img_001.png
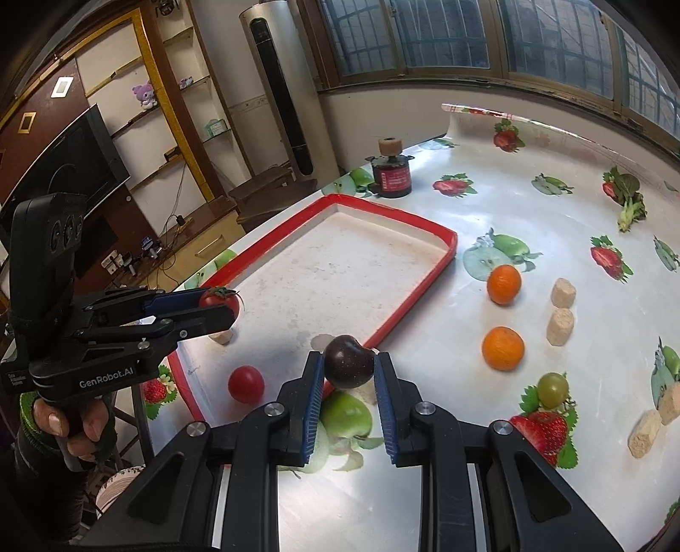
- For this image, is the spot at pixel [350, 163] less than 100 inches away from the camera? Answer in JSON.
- {"estimate": true}
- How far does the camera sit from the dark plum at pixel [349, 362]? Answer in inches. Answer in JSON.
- {"estimate_in": 4.8}
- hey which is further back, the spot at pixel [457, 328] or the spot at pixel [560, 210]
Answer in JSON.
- {"estimate": "spot at pixel [560, 210]"}
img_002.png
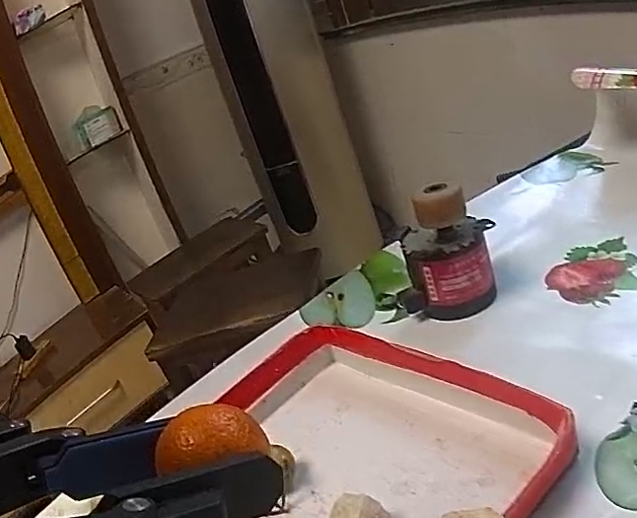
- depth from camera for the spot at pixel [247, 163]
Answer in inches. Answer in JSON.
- {"estimate_in": 92.6}
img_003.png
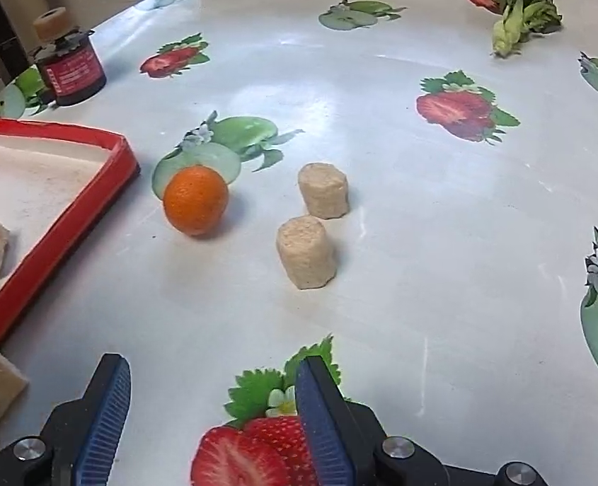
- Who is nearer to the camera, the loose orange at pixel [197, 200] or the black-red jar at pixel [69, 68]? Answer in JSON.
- {"estimate": "loose orange"}
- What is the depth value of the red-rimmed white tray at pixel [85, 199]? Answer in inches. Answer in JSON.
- {"estimate_in": 8.9}
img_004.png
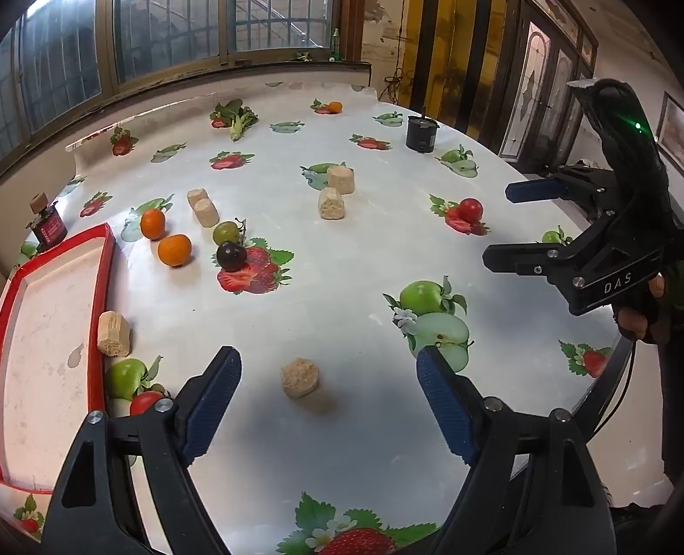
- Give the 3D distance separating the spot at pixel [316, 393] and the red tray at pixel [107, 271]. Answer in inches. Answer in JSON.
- {"estimate_in": 9.9}
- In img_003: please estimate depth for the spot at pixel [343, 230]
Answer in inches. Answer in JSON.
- {"estimate_in": 8.9}
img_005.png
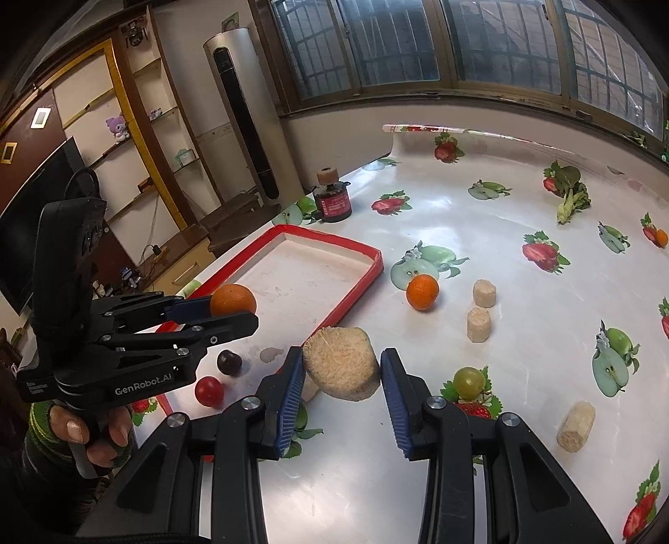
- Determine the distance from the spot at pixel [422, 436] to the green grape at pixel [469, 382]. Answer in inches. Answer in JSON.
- {"estimate_in": 5.4}
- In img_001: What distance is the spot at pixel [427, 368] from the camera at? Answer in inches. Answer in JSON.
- {"estimate_in": 7.8}
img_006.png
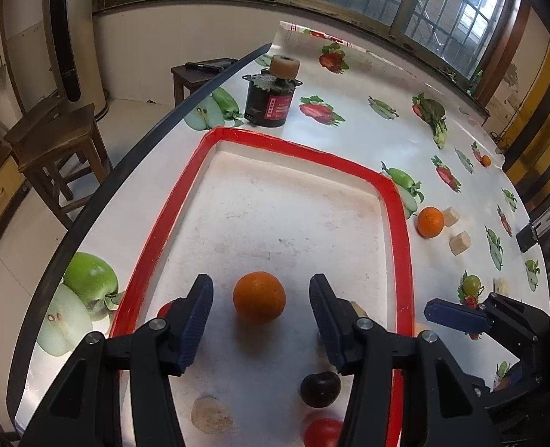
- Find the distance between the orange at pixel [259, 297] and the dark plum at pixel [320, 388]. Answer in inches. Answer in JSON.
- {"estimate_in": 2.9}
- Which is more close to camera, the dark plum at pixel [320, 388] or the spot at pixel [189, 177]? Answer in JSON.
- {"estimate": "dark plum at pixel [320, 388]"}
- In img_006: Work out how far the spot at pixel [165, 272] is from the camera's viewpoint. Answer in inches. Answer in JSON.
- {"estimate_in": 6.2}
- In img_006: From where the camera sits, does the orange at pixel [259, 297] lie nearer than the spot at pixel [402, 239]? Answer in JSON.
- {"estimate": true}
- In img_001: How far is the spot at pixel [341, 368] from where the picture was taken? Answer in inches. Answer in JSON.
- {"estimate_in": 4.8}
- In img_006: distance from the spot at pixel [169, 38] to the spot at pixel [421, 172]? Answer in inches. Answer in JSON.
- {"estimate_in": 62.4}
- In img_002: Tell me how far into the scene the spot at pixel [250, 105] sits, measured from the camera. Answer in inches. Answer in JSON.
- {"estimate_in": 77.2}
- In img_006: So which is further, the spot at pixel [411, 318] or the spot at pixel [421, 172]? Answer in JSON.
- {"estimate": "spot at pixel [421, 172]"}
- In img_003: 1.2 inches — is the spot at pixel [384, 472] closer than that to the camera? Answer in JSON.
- {"estimate": false}
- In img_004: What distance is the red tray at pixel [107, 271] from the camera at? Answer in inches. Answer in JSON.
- {"estimate_in": 8.1}
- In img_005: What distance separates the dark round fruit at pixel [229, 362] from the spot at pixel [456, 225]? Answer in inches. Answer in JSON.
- {"estimate_in": 13.9}
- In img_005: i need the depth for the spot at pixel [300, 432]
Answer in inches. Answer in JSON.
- {"estimate_in": 7.9}
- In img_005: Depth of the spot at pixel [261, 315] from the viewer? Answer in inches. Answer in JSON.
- {"estimate_in": 12.2}
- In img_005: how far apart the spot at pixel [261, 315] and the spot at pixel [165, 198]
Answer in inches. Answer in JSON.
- {"estimate_in": 77.1}
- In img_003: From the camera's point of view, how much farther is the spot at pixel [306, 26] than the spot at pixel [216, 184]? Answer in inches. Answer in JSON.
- {"estimate_in": 7.2}
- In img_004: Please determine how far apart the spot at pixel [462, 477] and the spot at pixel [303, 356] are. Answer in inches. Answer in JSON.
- {"estimate_in": 5.9}
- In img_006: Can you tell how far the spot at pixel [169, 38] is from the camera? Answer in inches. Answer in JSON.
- {"estimate_in": 39.5}
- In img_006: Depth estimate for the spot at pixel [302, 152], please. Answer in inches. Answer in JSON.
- {"estimate_in": 8.9}
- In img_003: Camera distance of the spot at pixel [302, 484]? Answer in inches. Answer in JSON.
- {"estimate_in": 5.8}
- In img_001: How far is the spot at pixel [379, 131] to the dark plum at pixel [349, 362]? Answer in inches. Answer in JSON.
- {"estimate_in": 74.7}
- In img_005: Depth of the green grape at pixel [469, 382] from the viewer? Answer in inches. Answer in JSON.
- {"estimate_in": 7.0}
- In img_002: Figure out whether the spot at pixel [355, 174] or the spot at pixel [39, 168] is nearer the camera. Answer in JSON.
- {"estimate": "spot at pixel [39, 168]"}
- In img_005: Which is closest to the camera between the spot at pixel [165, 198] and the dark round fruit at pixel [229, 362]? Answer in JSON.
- {"estimate": "dark round fruit at pixel [229, 362]"}
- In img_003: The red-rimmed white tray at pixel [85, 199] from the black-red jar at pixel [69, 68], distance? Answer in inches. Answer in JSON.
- {"estimate_in": 7.6}
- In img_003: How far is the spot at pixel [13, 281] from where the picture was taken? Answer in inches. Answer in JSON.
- {"estimate_in": 7.4}
